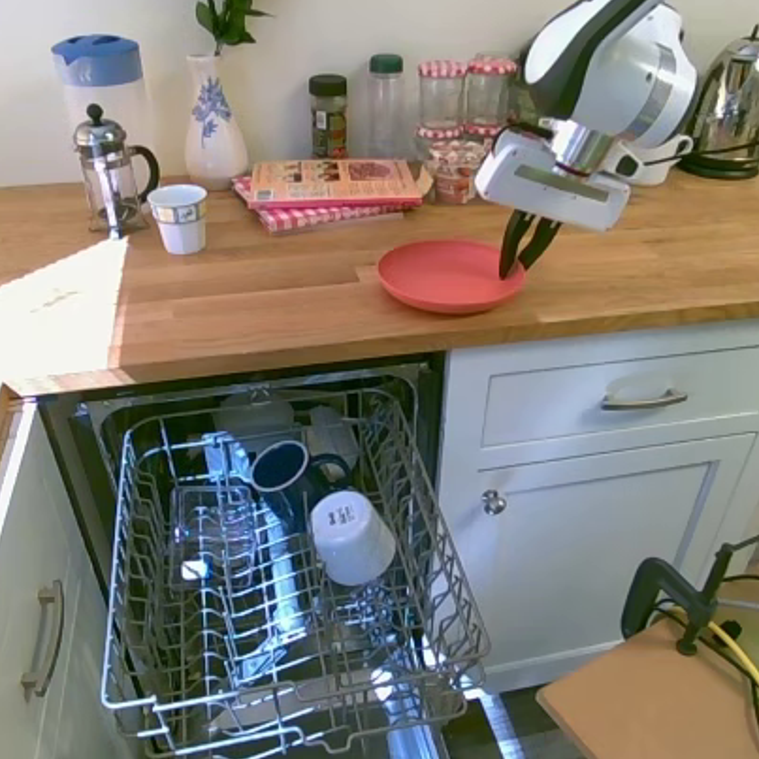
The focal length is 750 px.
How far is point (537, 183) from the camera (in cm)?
90.8
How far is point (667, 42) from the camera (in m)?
0.760
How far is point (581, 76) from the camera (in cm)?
72.4
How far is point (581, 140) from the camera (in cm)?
86.0
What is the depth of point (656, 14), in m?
0.778
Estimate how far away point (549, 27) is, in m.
0.741
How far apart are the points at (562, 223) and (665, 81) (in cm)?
23.7
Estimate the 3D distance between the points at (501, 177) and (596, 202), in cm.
13.7
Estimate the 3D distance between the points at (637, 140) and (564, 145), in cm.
10.4
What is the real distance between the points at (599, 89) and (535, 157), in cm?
15.3
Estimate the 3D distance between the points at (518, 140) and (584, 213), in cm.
13.8
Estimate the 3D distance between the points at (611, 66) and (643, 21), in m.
0.110
